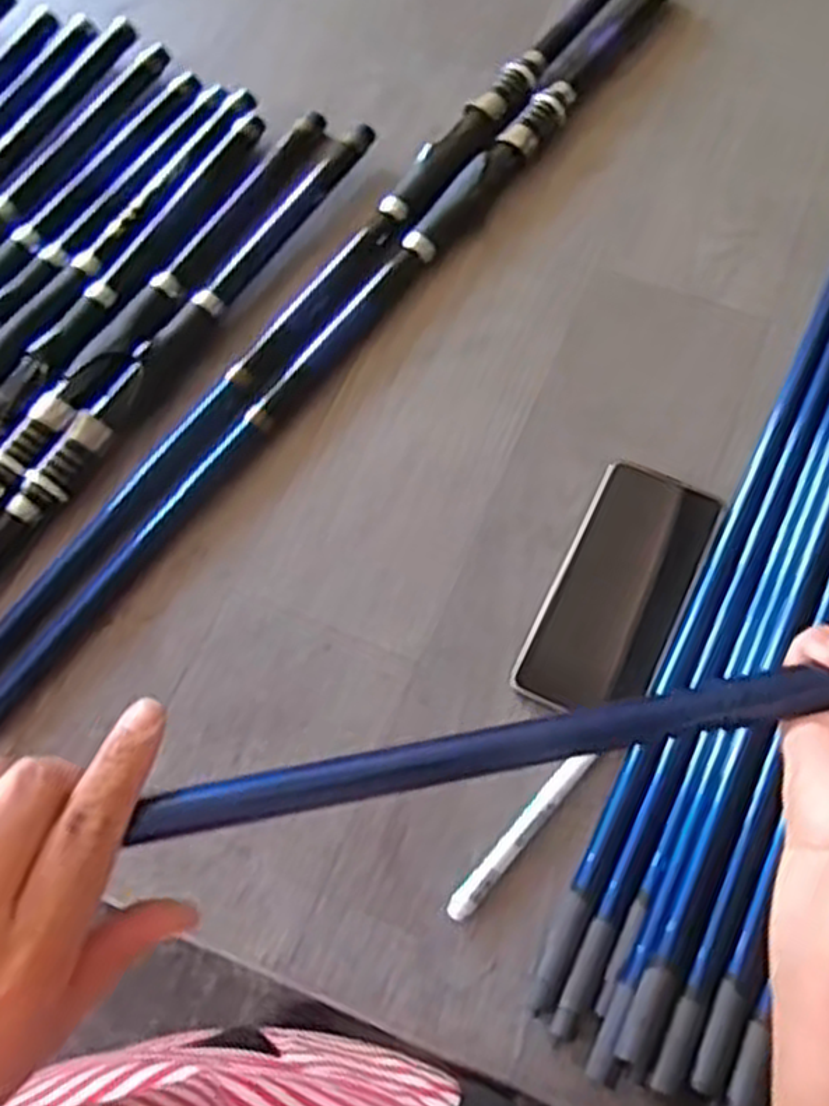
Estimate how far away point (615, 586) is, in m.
0.599
